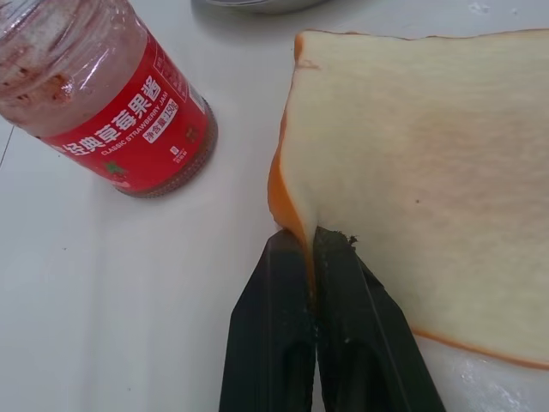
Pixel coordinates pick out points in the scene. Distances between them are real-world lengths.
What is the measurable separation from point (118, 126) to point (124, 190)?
0.135 ft

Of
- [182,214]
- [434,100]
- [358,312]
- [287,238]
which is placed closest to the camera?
[358,312]

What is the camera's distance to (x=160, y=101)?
0.12 metres

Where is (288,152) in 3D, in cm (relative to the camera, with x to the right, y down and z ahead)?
(0.4, -1.8, 10.7)

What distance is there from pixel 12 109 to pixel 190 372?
10.3 centimetres

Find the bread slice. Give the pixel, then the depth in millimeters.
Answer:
(429, 172), 102 millimeters

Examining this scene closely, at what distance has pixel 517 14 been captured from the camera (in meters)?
0.13

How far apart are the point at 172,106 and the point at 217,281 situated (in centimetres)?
6.8

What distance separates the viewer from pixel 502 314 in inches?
3.36

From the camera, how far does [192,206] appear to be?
0.15 metres

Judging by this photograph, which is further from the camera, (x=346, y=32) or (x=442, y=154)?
(x=346, y=32)

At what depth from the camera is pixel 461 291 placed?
3.41 inches

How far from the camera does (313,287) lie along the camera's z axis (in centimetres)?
7.7

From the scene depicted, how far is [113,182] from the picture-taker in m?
0.14

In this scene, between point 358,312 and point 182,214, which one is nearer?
point 358,312

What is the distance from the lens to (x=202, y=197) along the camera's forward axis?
148 millimetres

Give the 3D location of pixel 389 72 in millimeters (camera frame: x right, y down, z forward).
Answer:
(41, -49, 121)

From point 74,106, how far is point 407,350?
11.1 centimetres
